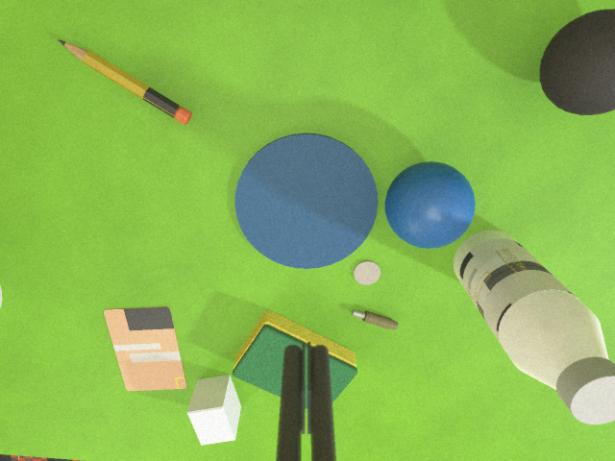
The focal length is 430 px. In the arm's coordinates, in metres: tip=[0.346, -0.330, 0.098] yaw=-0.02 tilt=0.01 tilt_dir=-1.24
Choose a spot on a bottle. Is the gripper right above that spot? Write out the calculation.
Bottle: at (539, 323)
Spot straight below the gripper: (305, 172)
Offset right in the image ≈ 0.124 m
Offset up in the image ≈ -0.054 m
Image right, in the arm's axes = (cos(yaw), sin(yaw)) = (cos(-0.02), sin(-0.02)) = (1.000, -0.020)
Image up, in the arm's axes = (-sin(yaw), cos(yaw)) = (0.020, 1.000)
Move = offset right * image right + offset up * image up = 0.124 * (1.000, -0.020) + (-0.054) * (0.020, 1.000) = (0.123, -0.056) m
Target = tip + move = (0.346, -0.330) + (0.123, -0.056) = (0.469, -0.386) m
Length of the move = sqrt(0.123^2 + (-0.056)^2) = 0.135 m
Lined up (within 0.02 m)? 0.135 >= 0.02, so no
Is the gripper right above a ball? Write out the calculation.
Ball: at (430, 205)
Spot straight below the gripper: (305, 172)
Offset right in the image ≈ 0.074 m
Offset up in the image ≈ -0.005 m
Image right, in the arm's axes = (cos(yaw), sin(yaw)) = (cos(-0.02), sin(-0.02)) = (1.000, -0.020)
Image up, in the arm's axes = (-sin(yaw), cos(yaw)) = (0.020, 1.000)
Move = offset right * image right + offset up * image up = 0.074 * (1.000, -0.020) + (-0.005) * (0.020, 1.000) = (0.074, -0.006) m
Target = tip + move = (0.346, -0.330) + (0.074, -0.006) = (0.420, -0.336) m
Length of the move = sqrt(0.074^2 + (-0.006)^2) = 0.074 m
Lined up (within 0.02 m)? 0.074 >= 0.02, so no
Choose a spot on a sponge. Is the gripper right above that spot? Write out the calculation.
Sponge: at (269, 351)
Spot straight below the gripper: (305, 172)
Offset right in the image ≈ -0.027 m
Offset up in the image ≈ -0.137 m
Image right, in the arm's axes = (cos(yaw), sin(yaw)) = (cos(-0.02), sin(-0.02)) = (1.000, -0.020)
Image up, in the arm's axes = (-sin(yaw), cos(yaw)) = (0.020, 1.000)
Move = offset right * image right + offset up * image up = -0.027 * (1.000, -0.020) + (-0.137) * (0.020, 1.000) = (-0.030, -0.136) m
Target = tip + move = (0.346, -0.330) + (-0.030, -0.136) = (0.316, -0.466) m
Length of the move = sqrt((-0.030)^2 + (-0.136)^2) = 0.139 m
Lined up (within 0.02 m)? 0.139 >= 0.02, so no
